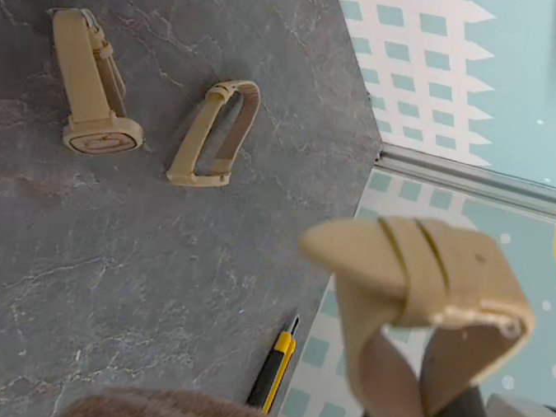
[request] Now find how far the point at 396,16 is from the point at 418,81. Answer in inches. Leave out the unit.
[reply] 4.3
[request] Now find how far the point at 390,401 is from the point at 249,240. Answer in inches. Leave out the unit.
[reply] 17.4
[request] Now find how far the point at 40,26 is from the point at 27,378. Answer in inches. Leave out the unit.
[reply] 6.3
